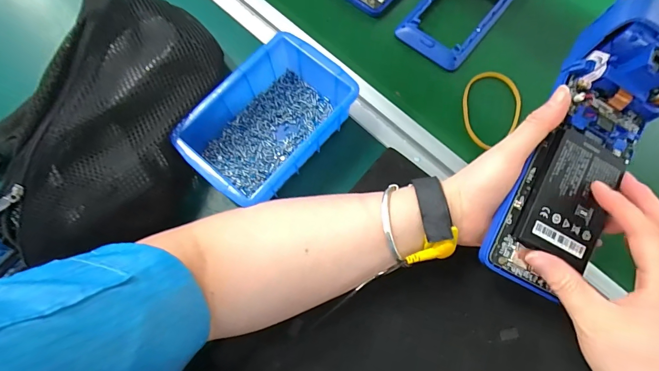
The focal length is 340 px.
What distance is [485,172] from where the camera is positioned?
0.258m

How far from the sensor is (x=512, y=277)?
9.86 inches

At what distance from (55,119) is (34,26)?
0.413 m

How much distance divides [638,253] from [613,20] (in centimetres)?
16.5

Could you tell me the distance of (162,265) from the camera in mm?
222

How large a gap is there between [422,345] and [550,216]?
0.476 feet

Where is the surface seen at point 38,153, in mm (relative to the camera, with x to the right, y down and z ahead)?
(-233, -25, 274)

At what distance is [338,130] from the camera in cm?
34.6

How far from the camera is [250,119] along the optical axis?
34.4cm

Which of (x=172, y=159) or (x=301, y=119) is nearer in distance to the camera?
(x=172, y=159)

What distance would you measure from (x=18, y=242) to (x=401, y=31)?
16.14 inches

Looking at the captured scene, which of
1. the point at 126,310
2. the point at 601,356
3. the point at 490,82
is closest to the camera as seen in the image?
the point at 126,310

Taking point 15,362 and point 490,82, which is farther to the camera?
point 490,82

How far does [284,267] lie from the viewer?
24.2 cm

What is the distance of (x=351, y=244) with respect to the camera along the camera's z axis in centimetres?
25.6

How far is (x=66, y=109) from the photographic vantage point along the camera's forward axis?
0.284 metres

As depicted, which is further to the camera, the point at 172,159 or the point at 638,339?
the point at 172,159

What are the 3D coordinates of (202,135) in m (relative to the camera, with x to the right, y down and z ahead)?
(-0.119, -0.047, 0.321)

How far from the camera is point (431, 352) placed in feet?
0.942

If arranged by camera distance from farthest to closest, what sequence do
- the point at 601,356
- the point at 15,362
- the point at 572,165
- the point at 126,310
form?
the point at 572,165 > the point at 601,356 > the point at 126,310 > the point at 15,362

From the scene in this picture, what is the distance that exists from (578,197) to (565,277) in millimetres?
61

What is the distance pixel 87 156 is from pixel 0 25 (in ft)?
1.115

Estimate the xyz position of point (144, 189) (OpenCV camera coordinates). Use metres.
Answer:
(-0.153, 0.003, 0.284)
